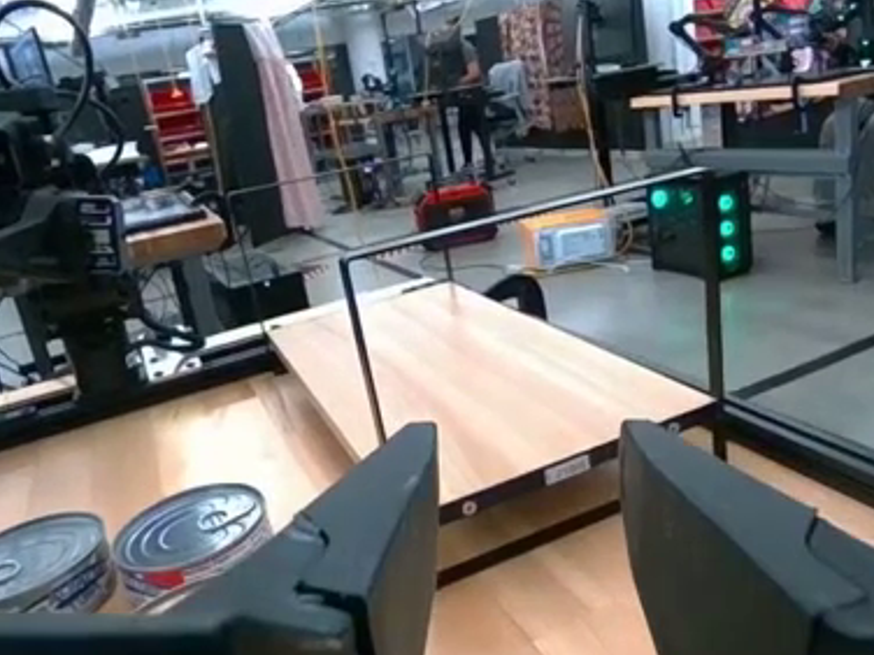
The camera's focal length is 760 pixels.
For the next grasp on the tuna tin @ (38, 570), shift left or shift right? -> left
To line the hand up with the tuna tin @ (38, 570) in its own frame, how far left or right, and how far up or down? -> 24 centimeters to the left; 21 centimeters down
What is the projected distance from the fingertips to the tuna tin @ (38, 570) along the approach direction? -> about 24 centimeters
